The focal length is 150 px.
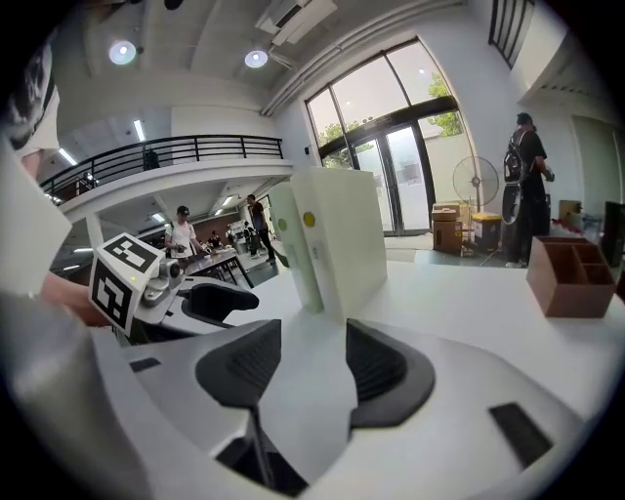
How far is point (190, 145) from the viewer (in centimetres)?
253.4

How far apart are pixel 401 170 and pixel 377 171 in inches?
22.11

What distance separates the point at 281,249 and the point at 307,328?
4.205 feet

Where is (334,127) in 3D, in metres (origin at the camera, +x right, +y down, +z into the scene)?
(0.580, -3.183, 3.279)

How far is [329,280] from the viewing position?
27.5 cm

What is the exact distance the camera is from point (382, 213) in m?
3.299

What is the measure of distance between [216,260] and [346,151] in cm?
373.5

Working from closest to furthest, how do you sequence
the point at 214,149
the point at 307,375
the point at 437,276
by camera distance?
the point at 307,375 → the point at 437,276 → the point at 214,149

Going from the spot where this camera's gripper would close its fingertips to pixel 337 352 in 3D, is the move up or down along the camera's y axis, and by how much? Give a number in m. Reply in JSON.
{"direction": "down", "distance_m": 0.140}

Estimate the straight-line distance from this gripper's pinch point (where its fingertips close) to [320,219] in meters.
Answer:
0.167

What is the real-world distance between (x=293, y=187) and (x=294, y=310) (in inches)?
12.40

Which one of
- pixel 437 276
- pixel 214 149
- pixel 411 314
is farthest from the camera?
pixel 214 149

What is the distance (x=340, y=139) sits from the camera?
325.1 centimetres

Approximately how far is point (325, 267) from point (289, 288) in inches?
11.87

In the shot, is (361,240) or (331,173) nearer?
(331,173)

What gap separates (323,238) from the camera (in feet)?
0.816

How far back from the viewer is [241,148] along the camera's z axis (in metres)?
3.442

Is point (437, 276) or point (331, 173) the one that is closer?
point (331, 173)

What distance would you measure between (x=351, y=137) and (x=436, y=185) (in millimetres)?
2229

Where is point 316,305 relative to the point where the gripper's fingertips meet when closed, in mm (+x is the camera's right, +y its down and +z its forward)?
(17, 92, 241)

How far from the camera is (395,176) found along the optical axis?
278.0 cm

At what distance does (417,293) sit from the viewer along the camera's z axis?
317 millimetres

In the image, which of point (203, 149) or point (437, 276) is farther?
point (203, 149)

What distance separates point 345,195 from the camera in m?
0.278

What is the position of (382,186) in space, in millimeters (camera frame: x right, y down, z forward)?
(1608, -1397, 3076)

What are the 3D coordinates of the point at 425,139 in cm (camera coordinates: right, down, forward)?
(220.8, -210.7, 207.2)

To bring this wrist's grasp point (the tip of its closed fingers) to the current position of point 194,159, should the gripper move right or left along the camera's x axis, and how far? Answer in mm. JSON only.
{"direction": "left", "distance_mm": 2838}
